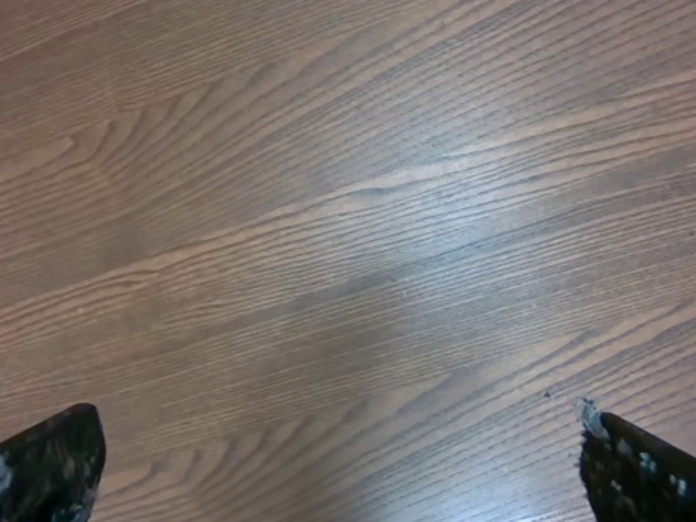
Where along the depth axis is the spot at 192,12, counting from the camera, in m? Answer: 0.414 m.
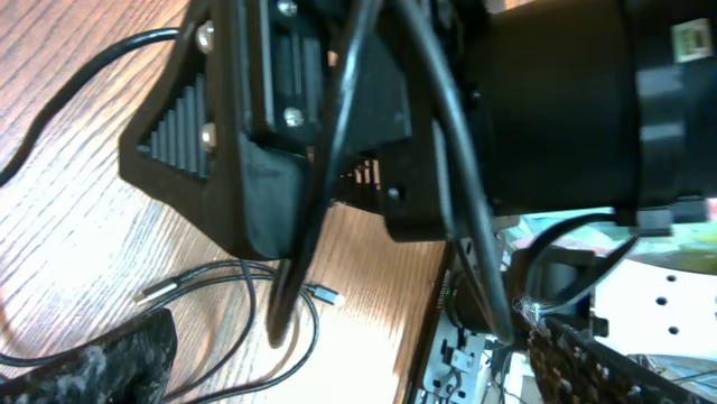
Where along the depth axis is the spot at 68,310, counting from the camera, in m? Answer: 0.253 m.
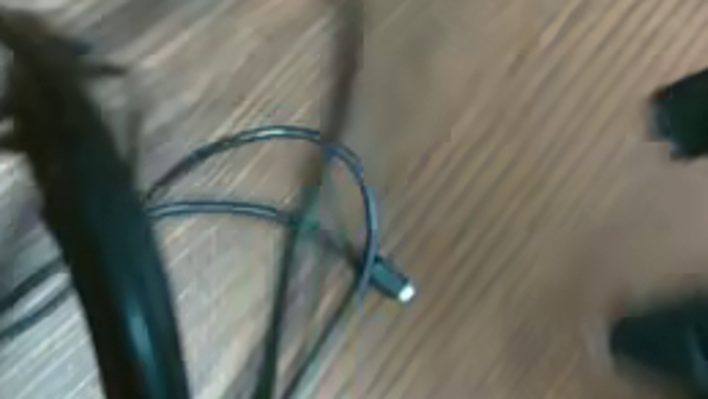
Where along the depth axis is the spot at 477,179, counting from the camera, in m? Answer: 0.462 m.
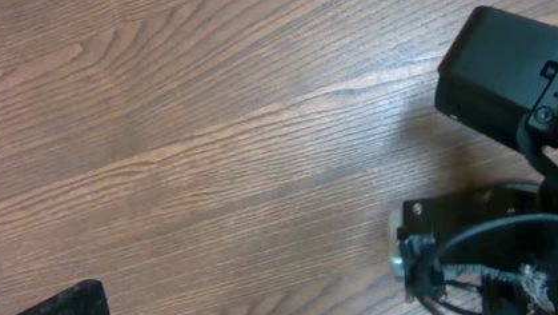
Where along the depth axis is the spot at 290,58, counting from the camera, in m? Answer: 0.399 m.
